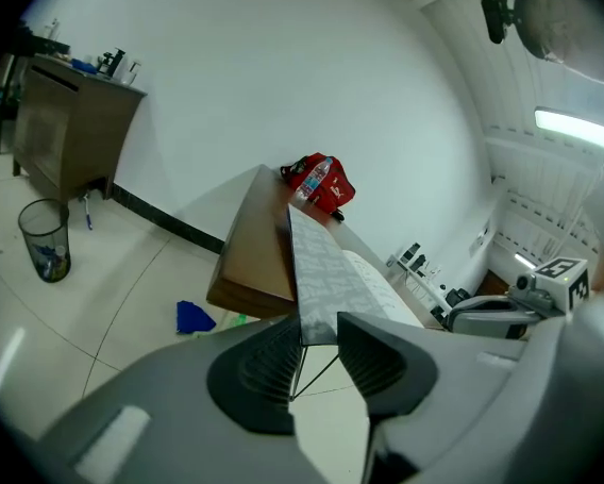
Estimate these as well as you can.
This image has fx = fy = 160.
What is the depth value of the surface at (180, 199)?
about 88.1 centimeters
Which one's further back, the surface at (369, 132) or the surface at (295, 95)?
the surface at (369, 132)
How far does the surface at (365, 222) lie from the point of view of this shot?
about 126.0 centimeters
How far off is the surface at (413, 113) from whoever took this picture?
about 85.0 centimeters
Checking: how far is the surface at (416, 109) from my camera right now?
about 83.4 centimeters
